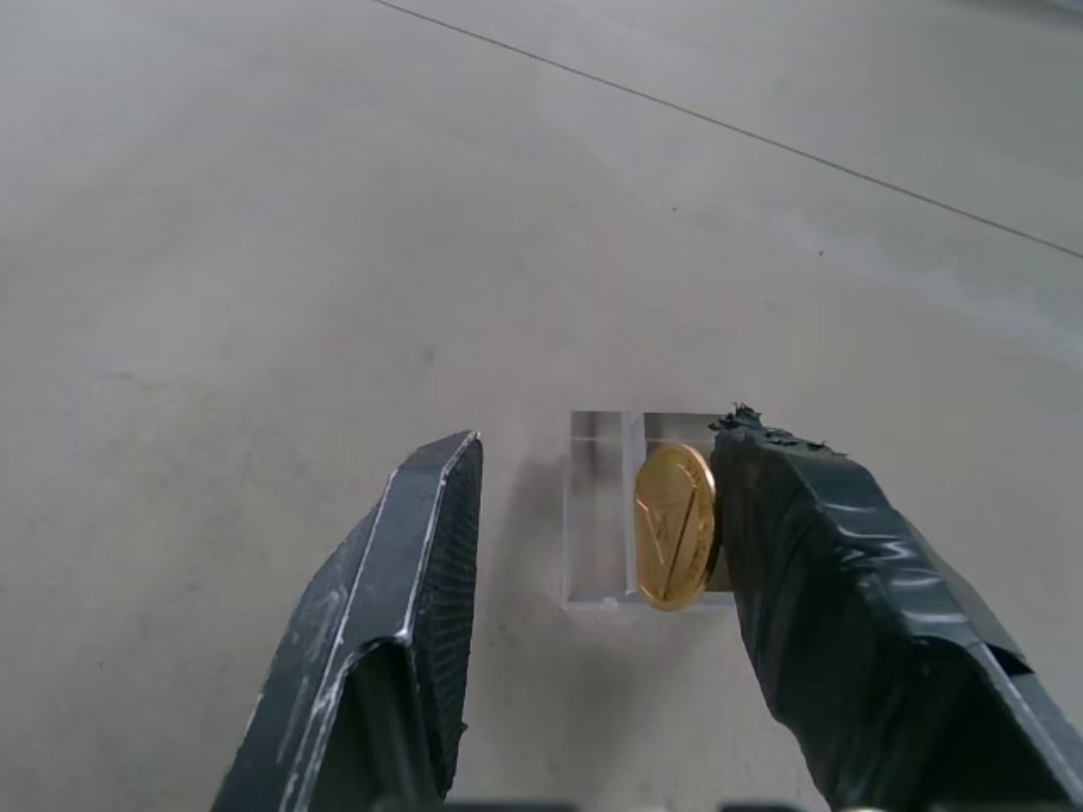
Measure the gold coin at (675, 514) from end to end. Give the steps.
Physical size ~ 2.4 cm
Opposite edges: (675, 445), (675, 609)
Apparent size = 609 - 445 = 164 px
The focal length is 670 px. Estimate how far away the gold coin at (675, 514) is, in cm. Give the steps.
Distance = focal length * physical size / apparent size = 670 * 2.4 / 164 = 9.8 cm
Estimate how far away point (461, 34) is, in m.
0.195
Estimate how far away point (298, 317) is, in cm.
14.1
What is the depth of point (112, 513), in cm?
11.8
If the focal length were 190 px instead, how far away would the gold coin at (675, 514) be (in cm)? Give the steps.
Distance = focal length * physical size / apparent size = 190 * 2.4 / 164 = 2.8 cm
